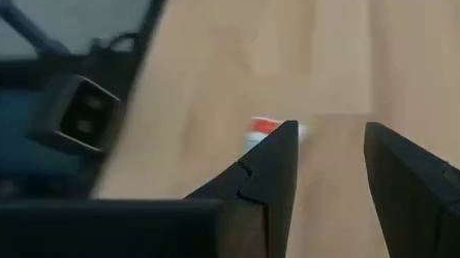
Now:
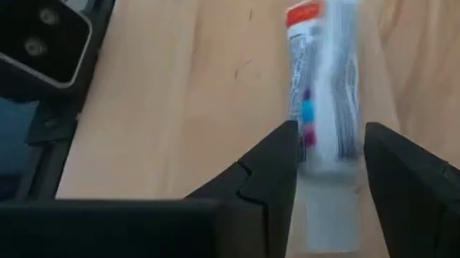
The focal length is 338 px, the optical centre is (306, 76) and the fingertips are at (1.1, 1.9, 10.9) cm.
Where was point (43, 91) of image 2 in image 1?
[84, 151]
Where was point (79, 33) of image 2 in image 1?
[112, 109]
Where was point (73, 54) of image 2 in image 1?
[106, 120]
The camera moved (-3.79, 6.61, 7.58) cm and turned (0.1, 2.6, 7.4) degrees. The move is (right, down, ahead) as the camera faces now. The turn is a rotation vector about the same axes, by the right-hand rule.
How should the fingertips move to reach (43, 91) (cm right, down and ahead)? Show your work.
Match in image 1: (84, 151)
Lens distortion: small
Without the rotation = (84, 151) rotated by (-0.1, -2.6, -7.4) degrees = (73, 184)
Parallax in y = 184 - 91 = 93 px
Pixels from centre = 184 - 76 = 108 px
Depth = (focal length × move down - pixels from centre × move ahead) / parallax = (338 × 6.61 - 108 × 7.58) / 93 = (2234.18 - 818.64) / 93 = 1415.54 / 93 = 15.2 cm
Right of the camera ≈ -12.0 cm
Down from the camera ≈ 0.7 cm
From the fingertips = (right, down, depth) - fingertips = (-12.0, 0.7, 15.2) - (1.1, 1.9, 10.9) = (-13.1, -1.2, 4.3) cm
Would closing now pinch that exact spot? no
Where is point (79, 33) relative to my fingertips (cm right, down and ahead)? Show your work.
Match in image 1: (112, 109)
Lens distortion: small
Without the rotation = (112, 109) rotated by (-0.1, -2.6, -7.4) degrees = (97, 137)
Parallax in y = 137 - 33 = 104 px
Pixels from centre = 137 - 76 = 61 px
Depth = (focal length × move down - pixels from centre × move ahead) / parallax = (338 × 6.61 - 61 × 7.58) / 104 = (2234.18 - 462.38) / 104 = 1771.8 / 104 = 17.0 cm
Right of the camera ≈ -11.6 cm
Down from the camera ≈ -2.2 cm
From the fingertips = (right, down, depth) - fingertips = (-11.6, -2.2, 17.0) - (1.1, 1.9, 10.9) = (-12.7, -4.1, 6.1) cm
Would closing now pinch that exact spot? no
